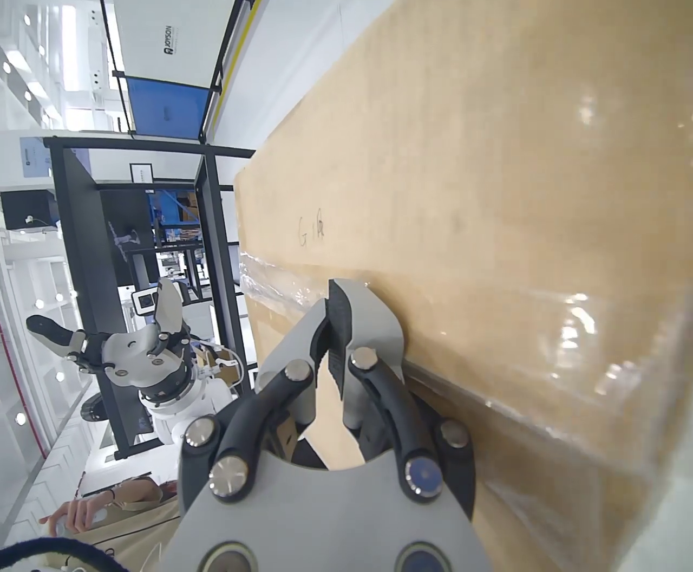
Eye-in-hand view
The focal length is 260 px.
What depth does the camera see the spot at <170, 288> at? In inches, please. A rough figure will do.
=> Around 11 inches.
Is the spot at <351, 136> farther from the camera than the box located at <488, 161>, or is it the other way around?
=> The spot at <351, 136>, by depth.
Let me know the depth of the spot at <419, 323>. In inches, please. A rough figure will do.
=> It's about 4 inches away.
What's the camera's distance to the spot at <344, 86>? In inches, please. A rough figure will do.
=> 4 inches.
